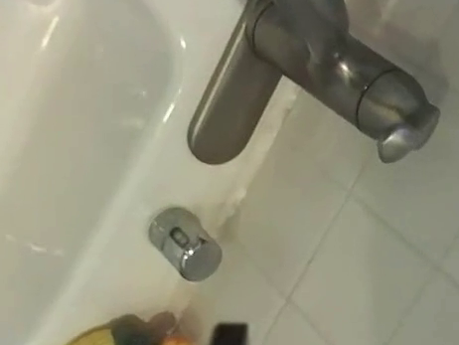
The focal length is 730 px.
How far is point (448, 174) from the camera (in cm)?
54.6
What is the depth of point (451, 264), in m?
0.54
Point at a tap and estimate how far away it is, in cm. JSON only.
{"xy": [320, 69], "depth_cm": 51.1}
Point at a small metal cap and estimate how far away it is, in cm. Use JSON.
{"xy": [188, 245], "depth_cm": 62.6}
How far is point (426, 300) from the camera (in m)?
0.55
